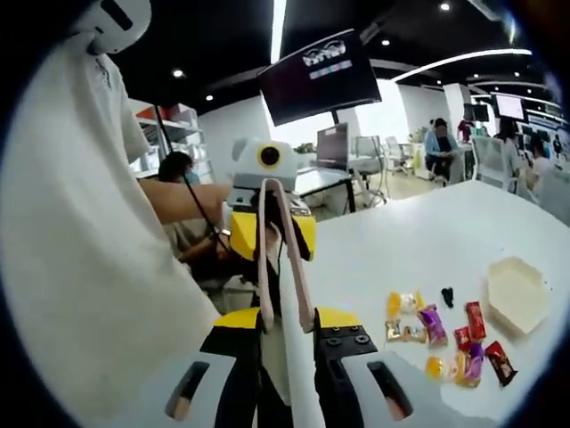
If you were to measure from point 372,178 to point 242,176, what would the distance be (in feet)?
11.72

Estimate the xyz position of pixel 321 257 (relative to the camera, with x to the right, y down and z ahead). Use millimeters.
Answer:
(89, 98, 501)

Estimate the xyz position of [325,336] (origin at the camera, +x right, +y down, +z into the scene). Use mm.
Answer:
(17, 52, 73)

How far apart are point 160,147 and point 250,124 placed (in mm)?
2895

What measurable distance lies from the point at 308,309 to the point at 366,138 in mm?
3200

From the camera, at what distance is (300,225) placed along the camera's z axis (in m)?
0.15

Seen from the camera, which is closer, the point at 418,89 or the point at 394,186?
the point at 394,186

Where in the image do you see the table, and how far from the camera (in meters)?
[419, 241], 0.427 meters

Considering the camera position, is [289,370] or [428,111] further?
[428,111]

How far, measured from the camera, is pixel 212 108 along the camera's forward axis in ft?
12.66

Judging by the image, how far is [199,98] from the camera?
321.4cm

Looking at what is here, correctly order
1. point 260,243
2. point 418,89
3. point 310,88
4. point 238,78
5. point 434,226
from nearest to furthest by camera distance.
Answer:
point 260,243
point 434,226
point 310,88
point 238,78
point 418,89

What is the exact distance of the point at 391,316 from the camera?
0.862 feet

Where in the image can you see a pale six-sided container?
[517, 294]

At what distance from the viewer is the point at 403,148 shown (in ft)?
11.37

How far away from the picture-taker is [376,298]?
1.046 ft

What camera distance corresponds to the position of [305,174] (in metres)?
1.08

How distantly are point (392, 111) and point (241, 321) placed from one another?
5297mm

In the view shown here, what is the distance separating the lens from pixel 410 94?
3.47 meters
